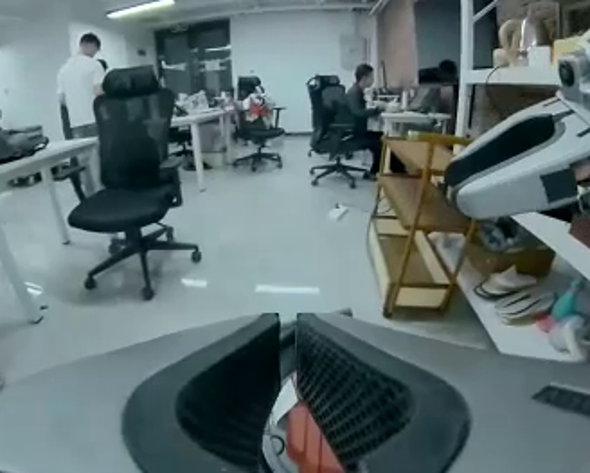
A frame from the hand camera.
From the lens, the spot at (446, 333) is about 109.3cm away.
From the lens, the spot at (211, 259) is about 164.8cm away.
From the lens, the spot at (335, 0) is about 389.3cm away.
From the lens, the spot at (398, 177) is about 151.8cm away.
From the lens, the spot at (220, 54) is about 454.0cm away.
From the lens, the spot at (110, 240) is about 180.8cm away.
